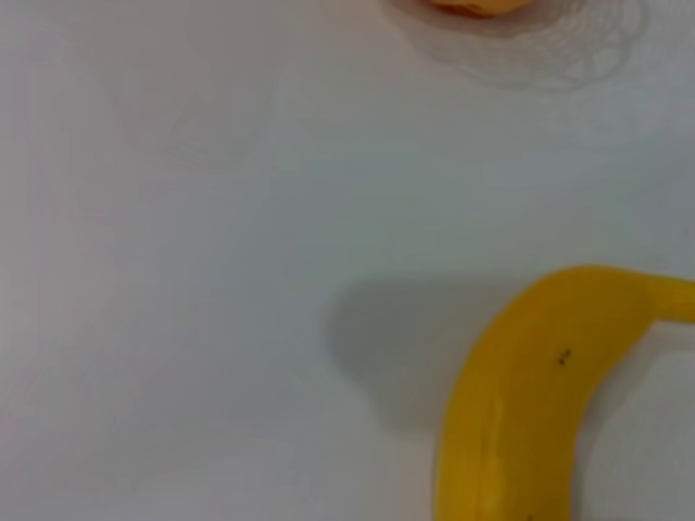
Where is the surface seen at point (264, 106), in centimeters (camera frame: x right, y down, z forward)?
(-3.4, -5.9, 24.8)

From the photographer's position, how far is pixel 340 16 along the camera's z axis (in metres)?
0.27

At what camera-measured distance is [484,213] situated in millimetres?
242

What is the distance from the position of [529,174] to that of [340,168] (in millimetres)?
72

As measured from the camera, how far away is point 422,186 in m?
0.24

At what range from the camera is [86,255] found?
8.67 inches

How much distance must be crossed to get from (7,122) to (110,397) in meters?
0.11

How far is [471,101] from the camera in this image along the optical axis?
260 mm

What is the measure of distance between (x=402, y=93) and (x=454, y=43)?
3.4 centimetres

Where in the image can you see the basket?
[478, 5]

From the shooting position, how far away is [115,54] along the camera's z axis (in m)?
0.25

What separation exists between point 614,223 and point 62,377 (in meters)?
0.20

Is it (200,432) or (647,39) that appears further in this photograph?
(647,39)

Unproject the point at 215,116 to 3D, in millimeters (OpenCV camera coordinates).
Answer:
(-52, -54, 246)

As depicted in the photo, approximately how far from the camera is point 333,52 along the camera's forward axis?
0.855 feet

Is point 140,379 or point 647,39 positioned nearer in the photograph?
point 140,379

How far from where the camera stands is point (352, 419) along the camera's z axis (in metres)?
0.21
